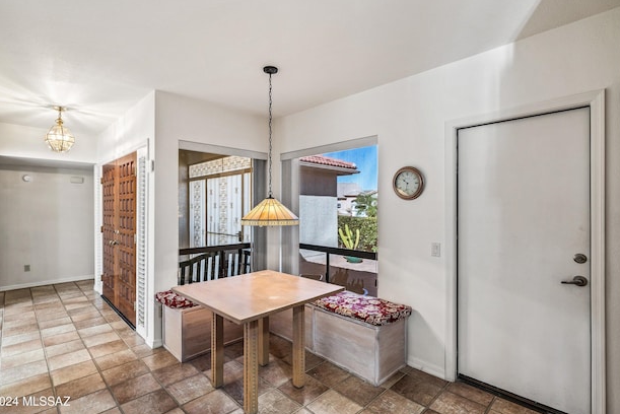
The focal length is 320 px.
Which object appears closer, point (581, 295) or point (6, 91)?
point (581, 295)

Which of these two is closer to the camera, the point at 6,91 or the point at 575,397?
the point at 575,397

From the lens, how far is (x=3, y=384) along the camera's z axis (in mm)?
2448

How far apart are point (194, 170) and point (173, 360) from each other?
2.05m

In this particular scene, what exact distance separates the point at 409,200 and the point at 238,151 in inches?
83.2

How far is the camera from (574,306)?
6.79ft

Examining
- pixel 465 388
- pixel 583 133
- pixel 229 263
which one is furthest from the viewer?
pixel 229 263

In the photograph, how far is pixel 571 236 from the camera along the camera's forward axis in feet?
6.84

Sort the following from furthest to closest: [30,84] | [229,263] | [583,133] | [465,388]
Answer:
[229,263], [30,84], [465,388], [583,133]

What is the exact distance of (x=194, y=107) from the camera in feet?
11.1

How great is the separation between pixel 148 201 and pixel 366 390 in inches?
104

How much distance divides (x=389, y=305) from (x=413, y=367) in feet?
1.86

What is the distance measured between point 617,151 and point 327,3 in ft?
6.28

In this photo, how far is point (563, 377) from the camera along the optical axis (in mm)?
2098

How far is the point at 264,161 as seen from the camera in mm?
4195

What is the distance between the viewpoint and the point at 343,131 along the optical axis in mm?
3345

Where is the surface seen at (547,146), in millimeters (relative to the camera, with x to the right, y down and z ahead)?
(1615, -412, 2162)

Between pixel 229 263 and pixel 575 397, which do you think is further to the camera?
pixel 229 263

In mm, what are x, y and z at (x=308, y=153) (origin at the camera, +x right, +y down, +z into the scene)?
(-14, -627, 3702)

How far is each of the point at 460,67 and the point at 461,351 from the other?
227 cm

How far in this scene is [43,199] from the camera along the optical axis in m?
5.37

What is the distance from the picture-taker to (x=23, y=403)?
7.27 feet

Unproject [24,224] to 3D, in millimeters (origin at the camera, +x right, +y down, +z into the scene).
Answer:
(-4771, 296, 5220)
